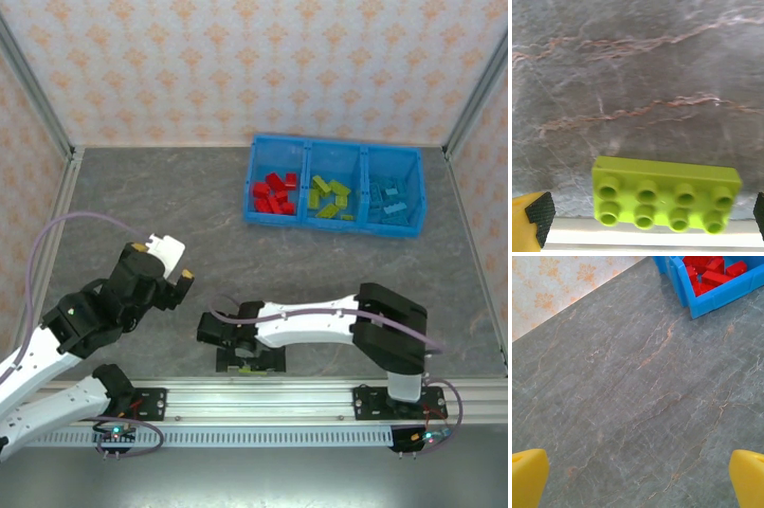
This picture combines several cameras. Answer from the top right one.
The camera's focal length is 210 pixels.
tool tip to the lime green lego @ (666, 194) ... 9 mm
